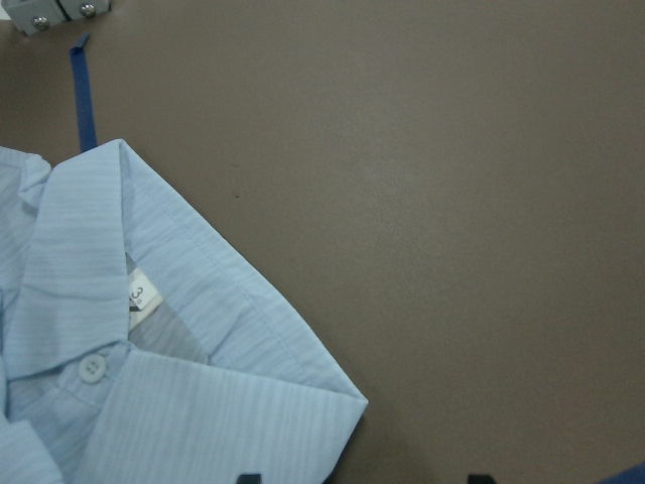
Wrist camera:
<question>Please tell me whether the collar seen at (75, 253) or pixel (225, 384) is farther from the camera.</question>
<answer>collar seen at (75, 253)</answer>
